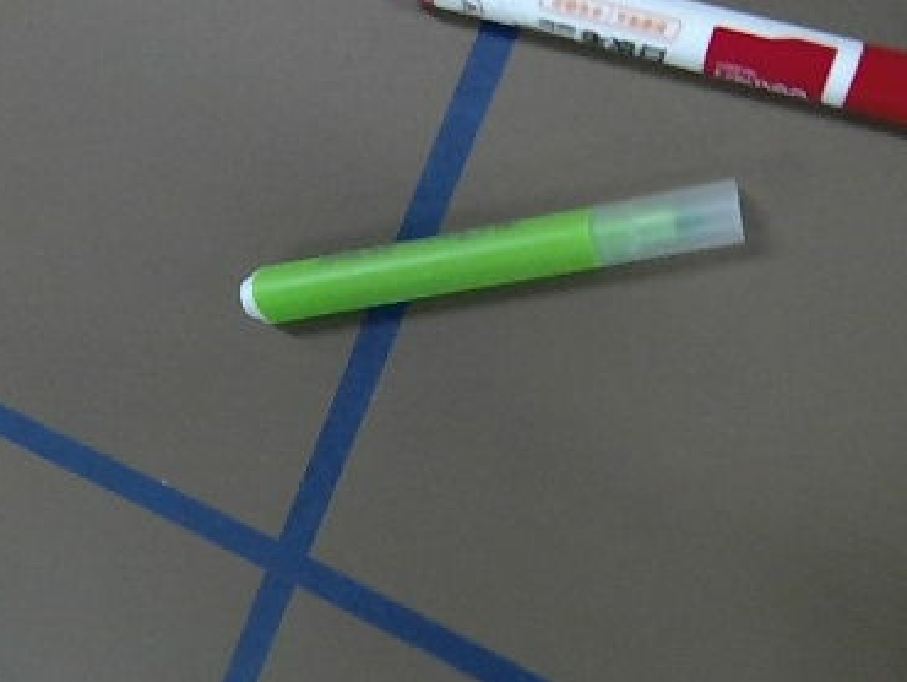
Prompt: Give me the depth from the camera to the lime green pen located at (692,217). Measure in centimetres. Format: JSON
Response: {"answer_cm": 27.2}

